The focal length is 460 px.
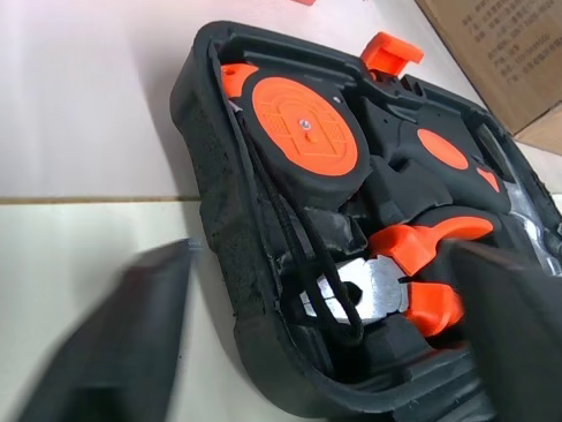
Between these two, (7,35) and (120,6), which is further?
(120,6)

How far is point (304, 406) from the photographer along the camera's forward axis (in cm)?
12.1

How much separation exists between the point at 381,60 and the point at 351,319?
149 mm

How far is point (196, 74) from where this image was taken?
14.8 cm

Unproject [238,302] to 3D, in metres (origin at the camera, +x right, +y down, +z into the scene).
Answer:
(-0.012, 0.026, 0.128)

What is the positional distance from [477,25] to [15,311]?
1.602 feet

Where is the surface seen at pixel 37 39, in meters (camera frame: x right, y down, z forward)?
(-0.080, -0.056, 0.152)

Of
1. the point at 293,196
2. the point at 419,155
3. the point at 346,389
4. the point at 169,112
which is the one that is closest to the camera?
the point at 346,389

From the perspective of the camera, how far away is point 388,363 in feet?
0.441

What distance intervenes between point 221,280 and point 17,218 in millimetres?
59

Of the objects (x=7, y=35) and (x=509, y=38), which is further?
(x=509, y=38)

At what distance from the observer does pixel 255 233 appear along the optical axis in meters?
0.125

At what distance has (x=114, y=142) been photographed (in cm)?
14.9

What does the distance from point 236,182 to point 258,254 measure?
2.3 cm

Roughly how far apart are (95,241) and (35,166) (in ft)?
0.089

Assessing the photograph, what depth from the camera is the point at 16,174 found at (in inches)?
4.85

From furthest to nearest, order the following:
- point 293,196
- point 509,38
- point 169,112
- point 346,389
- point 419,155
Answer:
point 509,38, point 419,155, point 169,112, point 293,196, point 346,389

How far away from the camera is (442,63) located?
0.437 m

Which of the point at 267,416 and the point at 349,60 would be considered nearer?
the point at 267,416

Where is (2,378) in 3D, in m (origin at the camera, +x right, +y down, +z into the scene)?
(-0.060, 0.036, 0.096)

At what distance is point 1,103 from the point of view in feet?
0.433

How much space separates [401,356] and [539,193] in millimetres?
190

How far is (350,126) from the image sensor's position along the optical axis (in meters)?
0.179
